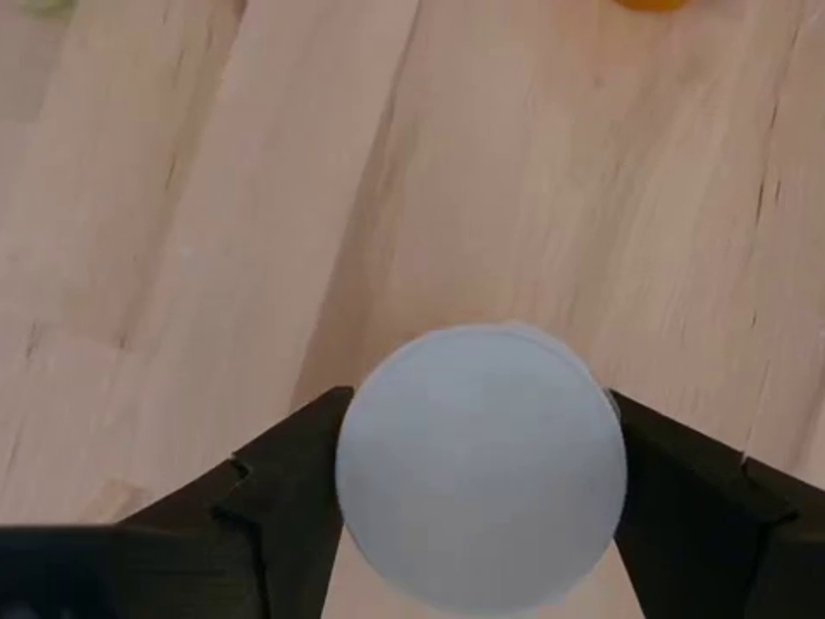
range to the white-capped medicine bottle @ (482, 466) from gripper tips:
0.025 m.
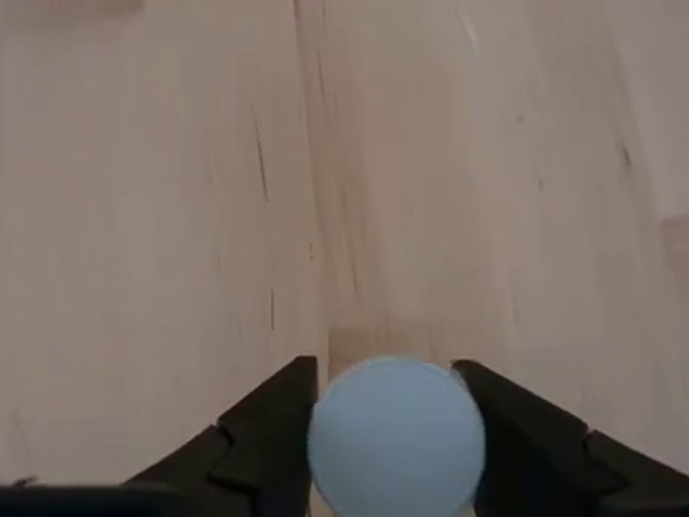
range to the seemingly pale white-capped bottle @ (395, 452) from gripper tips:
0.026 m.
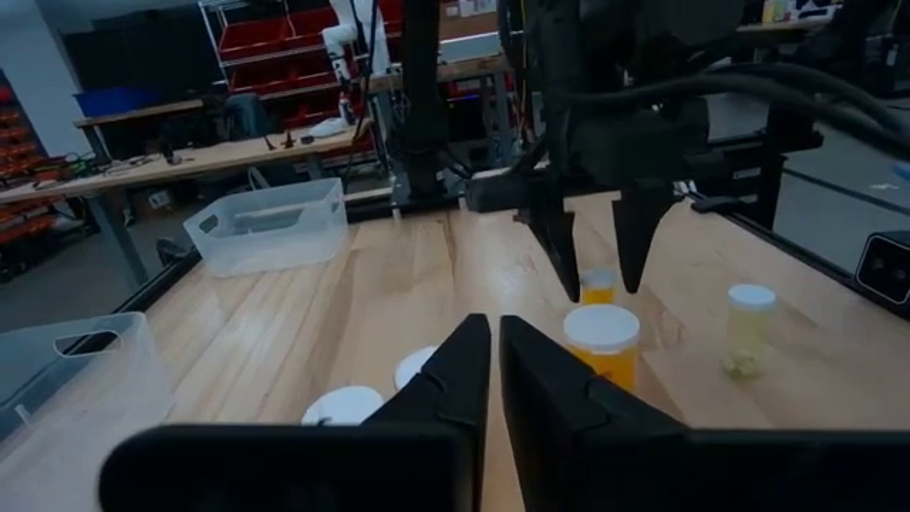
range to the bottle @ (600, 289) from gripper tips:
0.258 m.
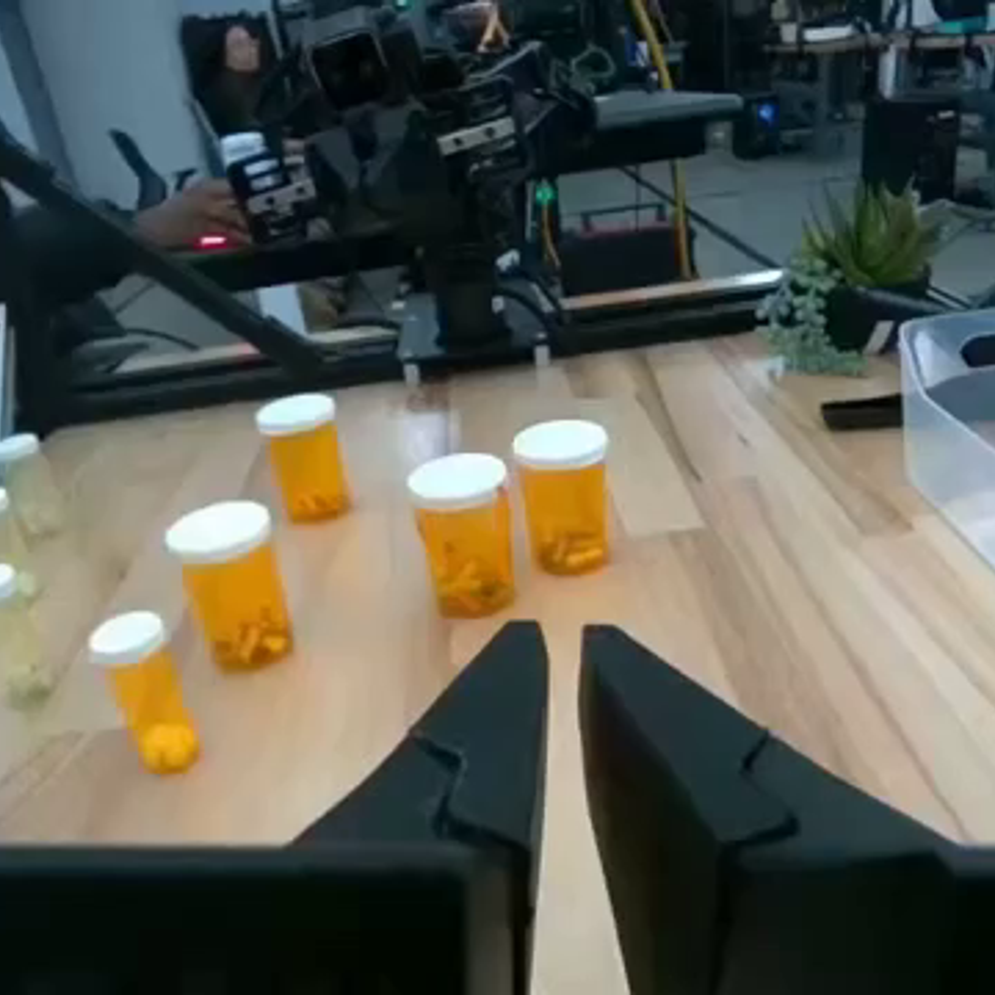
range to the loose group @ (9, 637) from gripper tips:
0.361 m.
